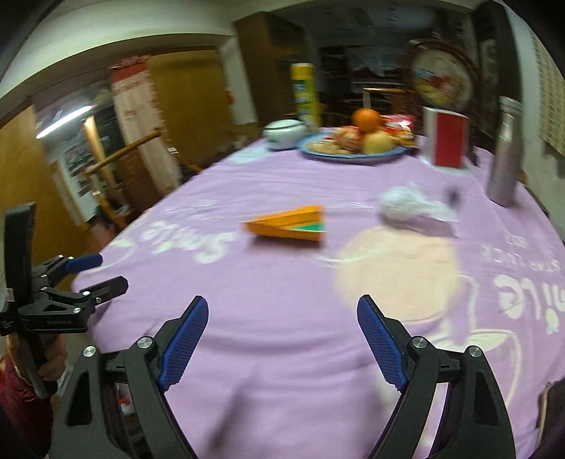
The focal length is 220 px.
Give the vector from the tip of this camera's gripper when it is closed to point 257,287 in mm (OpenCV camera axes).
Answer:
(-31, 16, 115)

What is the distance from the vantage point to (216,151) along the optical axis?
7.571 ft

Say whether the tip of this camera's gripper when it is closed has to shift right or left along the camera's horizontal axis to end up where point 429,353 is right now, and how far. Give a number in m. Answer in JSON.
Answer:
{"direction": "right", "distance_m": 0.053}

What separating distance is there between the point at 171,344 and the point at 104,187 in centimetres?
433.4

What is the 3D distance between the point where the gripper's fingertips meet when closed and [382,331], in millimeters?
64

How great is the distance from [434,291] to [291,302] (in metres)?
0.155

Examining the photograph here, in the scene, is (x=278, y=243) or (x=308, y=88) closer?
(x=278, y=243)

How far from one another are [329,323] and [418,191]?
26.2cm

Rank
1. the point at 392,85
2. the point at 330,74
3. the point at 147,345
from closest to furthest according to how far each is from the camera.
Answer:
the point at 147,345
the point at 392,85
the point at 330,74

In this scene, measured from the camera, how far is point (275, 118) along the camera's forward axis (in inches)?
88.65

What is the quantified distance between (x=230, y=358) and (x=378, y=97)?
4.189 metres

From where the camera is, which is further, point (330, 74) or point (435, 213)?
point (330, 74)

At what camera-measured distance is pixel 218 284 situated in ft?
0.845

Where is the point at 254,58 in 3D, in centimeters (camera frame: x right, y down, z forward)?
(-34.2, -207.5, 180.7)

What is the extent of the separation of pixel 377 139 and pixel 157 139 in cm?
189.6

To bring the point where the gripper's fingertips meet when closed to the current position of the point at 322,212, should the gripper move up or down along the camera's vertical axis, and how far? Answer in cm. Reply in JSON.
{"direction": "up", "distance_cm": 8.1}

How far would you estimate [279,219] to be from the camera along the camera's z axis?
0.312 metres

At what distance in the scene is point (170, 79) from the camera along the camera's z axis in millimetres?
1465

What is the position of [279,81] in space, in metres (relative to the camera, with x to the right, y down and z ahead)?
(-0.049, -1.789, 1.968)

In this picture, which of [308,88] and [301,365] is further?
[308,88]

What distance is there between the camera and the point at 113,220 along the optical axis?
754mm

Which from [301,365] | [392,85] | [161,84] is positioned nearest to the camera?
[301,365]

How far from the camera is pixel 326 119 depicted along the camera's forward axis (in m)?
2.052

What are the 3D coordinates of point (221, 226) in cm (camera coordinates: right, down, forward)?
(-10.7, -2.4, 36.0)

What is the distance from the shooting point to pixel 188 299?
24.4 centimetres

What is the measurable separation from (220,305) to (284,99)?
2521 mm

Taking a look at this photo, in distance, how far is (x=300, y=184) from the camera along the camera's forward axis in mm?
434
